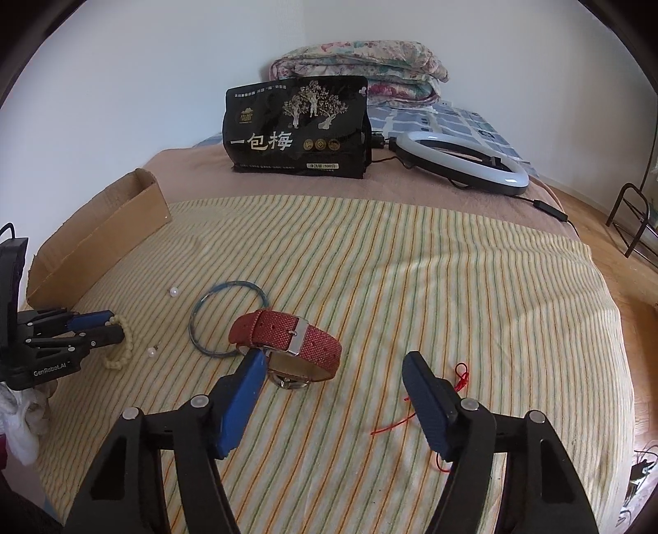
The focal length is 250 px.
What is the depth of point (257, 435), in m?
0.13
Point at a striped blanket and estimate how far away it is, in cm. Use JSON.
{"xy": [517, 303], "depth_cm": 17.5}
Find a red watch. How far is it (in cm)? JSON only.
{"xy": [304, 355], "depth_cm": 11.7}
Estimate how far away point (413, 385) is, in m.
0.09
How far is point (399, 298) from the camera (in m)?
0.19
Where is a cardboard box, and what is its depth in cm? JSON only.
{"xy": [122, 215], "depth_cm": 22.7}
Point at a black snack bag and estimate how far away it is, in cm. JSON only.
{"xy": [309, 127], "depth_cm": 30.7}
